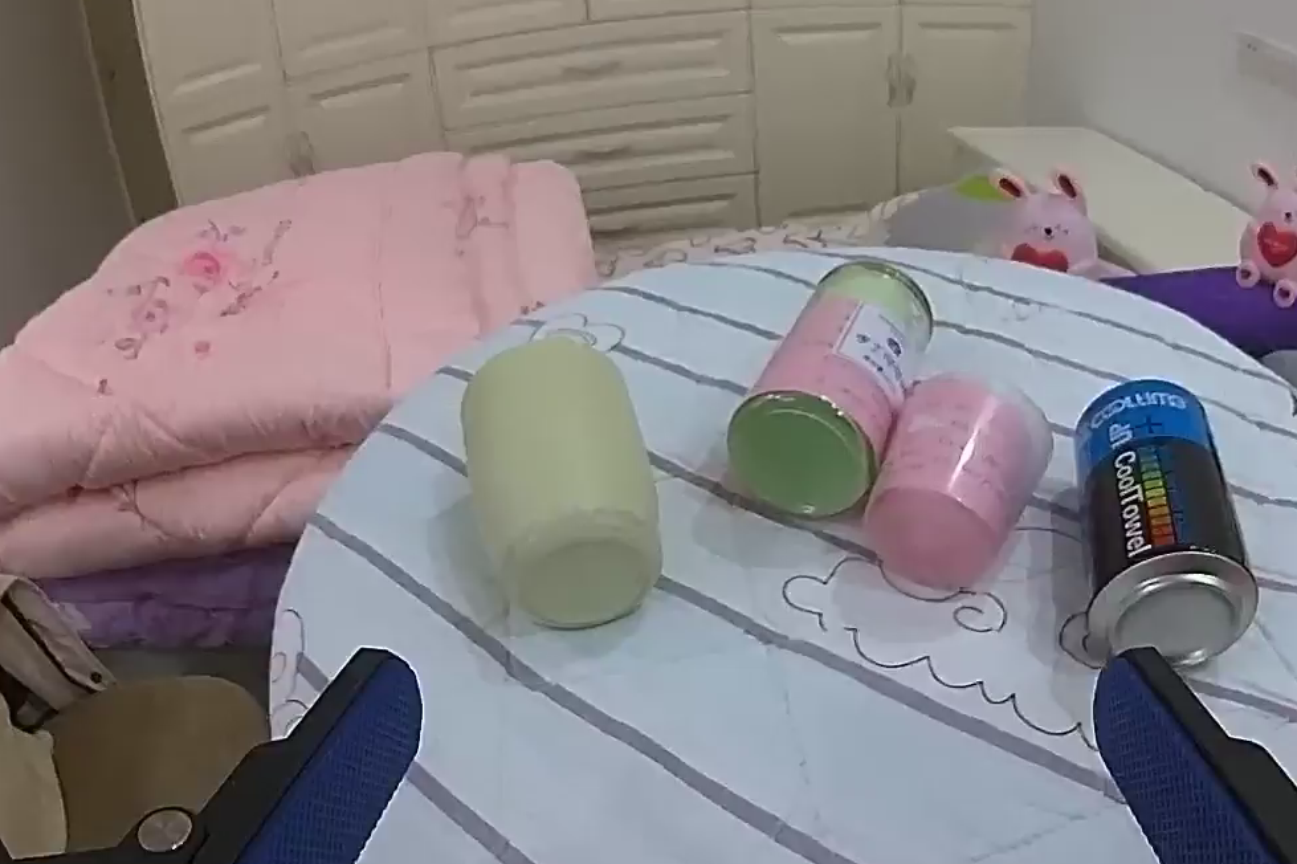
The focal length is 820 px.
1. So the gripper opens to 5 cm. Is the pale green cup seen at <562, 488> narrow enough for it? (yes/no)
No
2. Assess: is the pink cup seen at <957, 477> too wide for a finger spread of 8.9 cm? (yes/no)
No
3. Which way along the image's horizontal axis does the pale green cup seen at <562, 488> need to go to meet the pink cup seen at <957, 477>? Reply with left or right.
right
